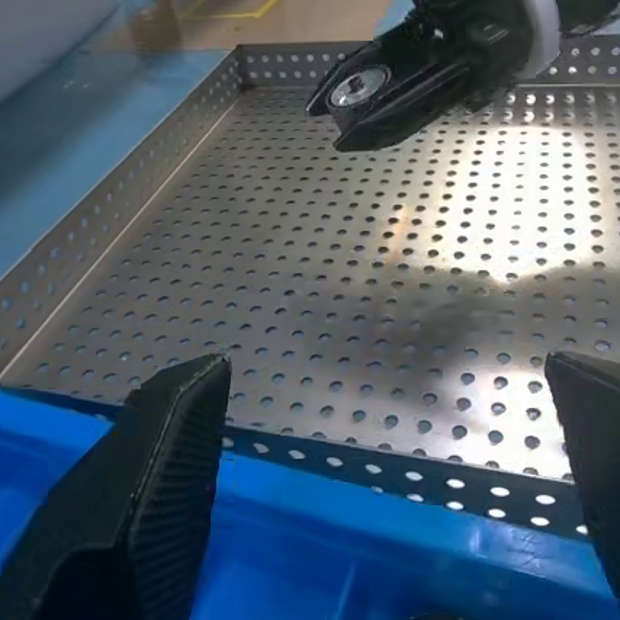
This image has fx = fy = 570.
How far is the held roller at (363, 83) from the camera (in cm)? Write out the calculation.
Real size: about 3.5 cm
Edges: (329, 107), (387, 68)
Apparent size = sqrt((387 - 329)^2 + (107 - 68)^2) = 70 px
Distance from the camera = focal length * real size / apparent size = 570 * 3.5 / 70 = 28.5 cm
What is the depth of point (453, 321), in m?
0.287
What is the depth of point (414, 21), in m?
0.278
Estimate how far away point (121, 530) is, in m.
0.061
